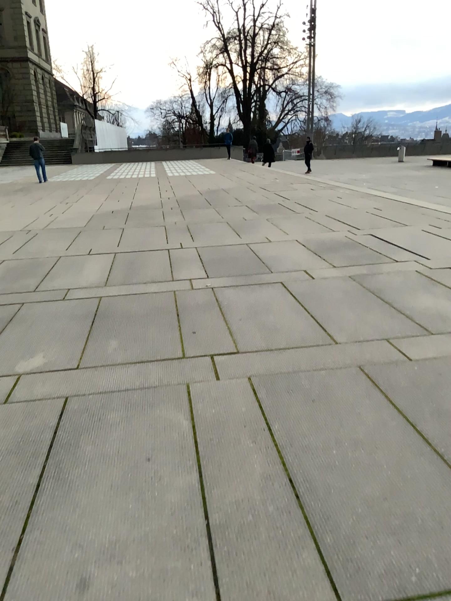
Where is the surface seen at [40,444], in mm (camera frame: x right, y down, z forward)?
(-968, 786, 2611)

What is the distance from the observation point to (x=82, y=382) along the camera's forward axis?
3.28m

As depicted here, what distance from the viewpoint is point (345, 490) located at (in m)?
2.17

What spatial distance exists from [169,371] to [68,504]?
4.36ft

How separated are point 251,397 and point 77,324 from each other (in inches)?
77.9

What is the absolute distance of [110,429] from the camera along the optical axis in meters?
2.71

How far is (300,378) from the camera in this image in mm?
3213

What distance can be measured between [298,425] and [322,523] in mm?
718

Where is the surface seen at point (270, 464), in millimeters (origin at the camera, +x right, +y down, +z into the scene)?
(216, 812, 2363)

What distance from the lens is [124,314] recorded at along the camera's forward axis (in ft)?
14.7

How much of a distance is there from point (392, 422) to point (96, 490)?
5.07 feet

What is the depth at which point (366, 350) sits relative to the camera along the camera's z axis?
11.8 feet

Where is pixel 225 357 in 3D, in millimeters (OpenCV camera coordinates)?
(7, 452, 3574)

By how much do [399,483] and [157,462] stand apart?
1.12 m

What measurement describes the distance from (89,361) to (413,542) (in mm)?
2438

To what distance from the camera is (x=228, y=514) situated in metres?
2.06

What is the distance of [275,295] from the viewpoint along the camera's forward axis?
4.86 metres

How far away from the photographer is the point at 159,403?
296cm
